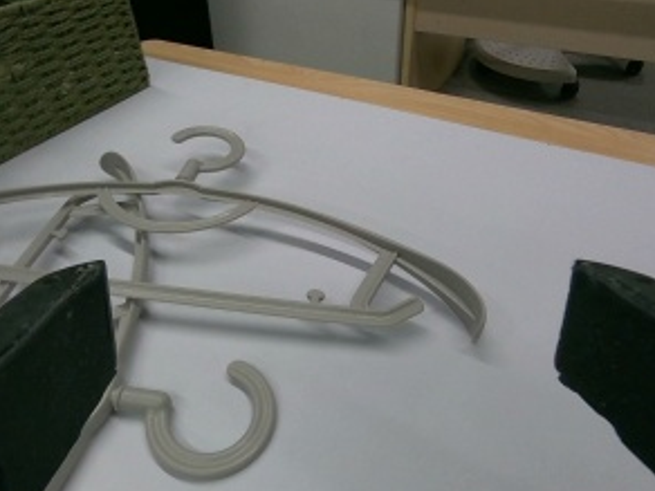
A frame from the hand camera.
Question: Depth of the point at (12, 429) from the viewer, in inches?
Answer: 2.4 inches

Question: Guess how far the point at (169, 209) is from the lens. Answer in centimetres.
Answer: 37.0 centimetres

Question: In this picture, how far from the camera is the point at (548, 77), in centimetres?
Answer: 173.7 centimetres

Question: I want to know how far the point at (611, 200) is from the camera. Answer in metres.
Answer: 0.363 metres

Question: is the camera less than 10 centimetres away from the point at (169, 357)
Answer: no

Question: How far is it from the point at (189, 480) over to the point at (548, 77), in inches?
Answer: 73.2 inches

